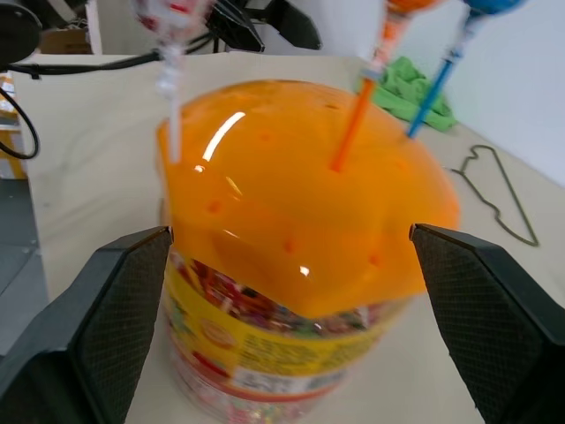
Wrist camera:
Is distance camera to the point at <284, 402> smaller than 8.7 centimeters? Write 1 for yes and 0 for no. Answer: 0
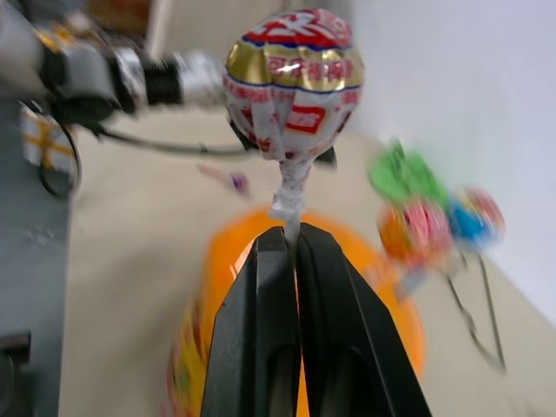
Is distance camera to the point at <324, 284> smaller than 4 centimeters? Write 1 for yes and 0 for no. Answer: 0
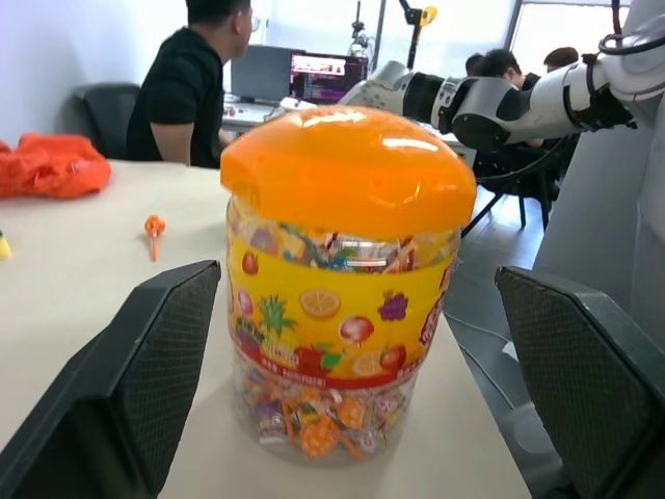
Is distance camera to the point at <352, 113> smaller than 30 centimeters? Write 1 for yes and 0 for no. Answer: 1
